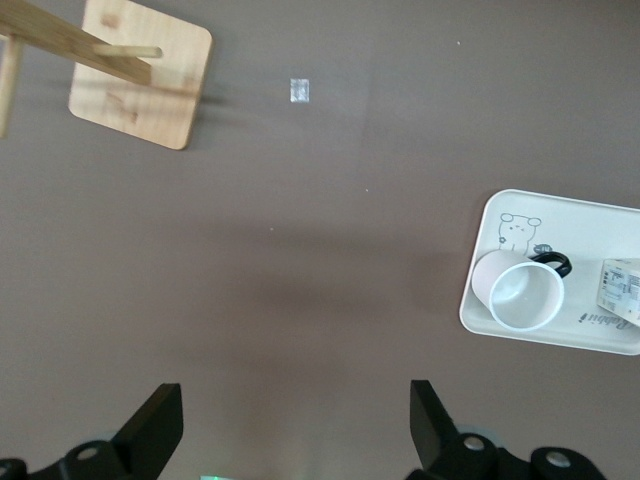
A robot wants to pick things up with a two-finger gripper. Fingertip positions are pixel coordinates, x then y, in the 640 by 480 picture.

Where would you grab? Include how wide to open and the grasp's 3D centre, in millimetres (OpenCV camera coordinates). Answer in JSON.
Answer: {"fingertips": [[522, 278], [553, 249]], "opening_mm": 54, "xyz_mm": [285, 26, 510]}

